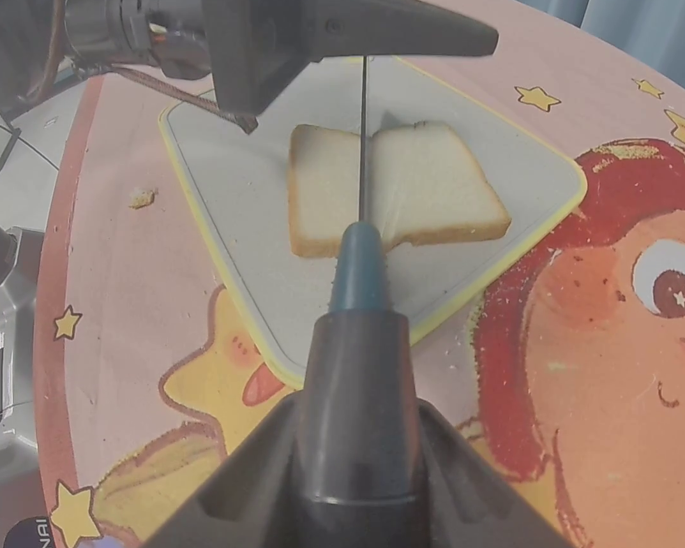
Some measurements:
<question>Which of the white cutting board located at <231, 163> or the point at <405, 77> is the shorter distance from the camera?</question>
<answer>The white cutting board located at <231, 163></answer>
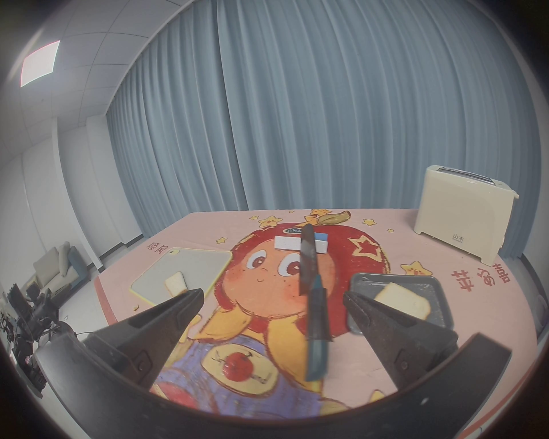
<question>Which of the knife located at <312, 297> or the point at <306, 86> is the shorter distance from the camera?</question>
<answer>The knife located at <312, 297></answer>
